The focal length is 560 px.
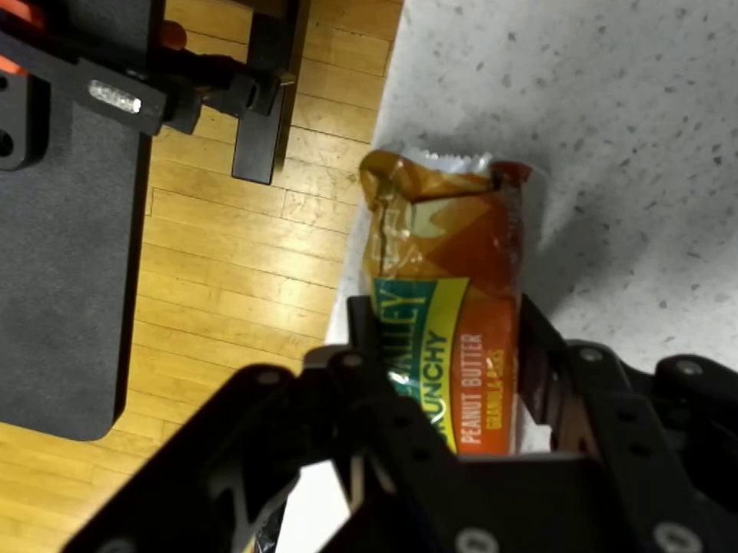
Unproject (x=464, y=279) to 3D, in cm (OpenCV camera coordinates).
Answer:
(2.4, 0.1, 14.4)

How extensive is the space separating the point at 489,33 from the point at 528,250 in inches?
2.40

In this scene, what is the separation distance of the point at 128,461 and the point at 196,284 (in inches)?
20.07

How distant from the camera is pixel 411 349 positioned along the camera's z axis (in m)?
0.148

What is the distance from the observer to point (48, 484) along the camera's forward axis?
4.396ft

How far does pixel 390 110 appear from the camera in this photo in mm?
155

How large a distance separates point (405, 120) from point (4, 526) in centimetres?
169.9

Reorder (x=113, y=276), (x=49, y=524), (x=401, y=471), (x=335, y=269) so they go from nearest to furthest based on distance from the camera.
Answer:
(x=401, y=471), (x=113, y=276), (x=335, y=269), (x=49, y=524)

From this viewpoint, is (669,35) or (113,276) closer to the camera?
(669,35)

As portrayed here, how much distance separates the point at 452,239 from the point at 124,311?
197 millimetres

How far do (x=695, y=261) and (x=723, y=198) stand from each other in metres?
0.019

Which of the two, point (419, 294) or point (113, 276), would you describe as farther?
point (113, 276)

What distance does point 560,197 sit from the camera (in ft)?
0.530

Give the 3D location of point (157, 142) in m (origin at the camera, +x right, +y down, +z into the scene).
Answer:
(-0.395, -0.251, 1.025)

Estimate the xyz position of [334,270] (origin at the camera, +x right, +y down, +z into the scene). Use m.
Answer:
(-0.069, -0.011, 1.096)

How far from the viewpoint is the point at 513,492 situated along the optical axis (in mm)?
89

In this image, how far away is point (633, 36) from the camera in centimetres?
14.6

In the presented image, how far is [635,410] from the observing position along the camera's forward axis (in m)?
0.100

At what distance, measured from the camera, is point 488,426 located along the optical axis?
152 millimetres

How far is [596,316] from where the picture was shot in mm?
174

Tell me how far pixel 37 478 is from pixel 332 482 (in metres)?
1.449

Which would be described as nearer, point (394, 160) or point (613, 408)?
point (613, 408)

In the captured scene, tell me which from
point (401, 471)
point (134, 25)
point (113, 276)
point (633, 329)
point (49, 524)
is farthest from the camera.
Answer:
point (49, 524)
